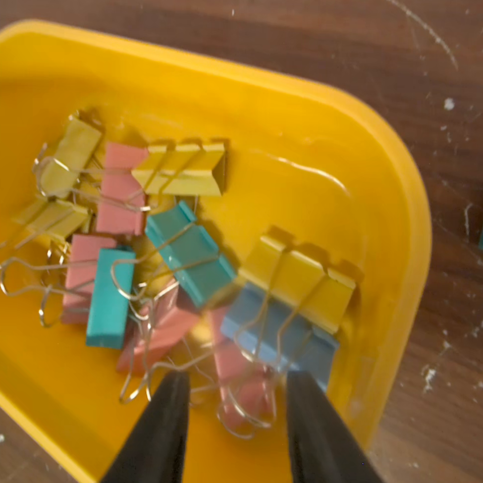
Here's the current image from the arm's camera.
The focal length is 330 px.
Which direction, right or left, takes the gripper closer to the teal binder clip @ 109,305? left
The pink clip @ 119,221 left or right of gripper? left
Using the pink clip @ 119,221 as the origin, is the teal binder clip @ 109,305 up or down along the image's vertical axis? down
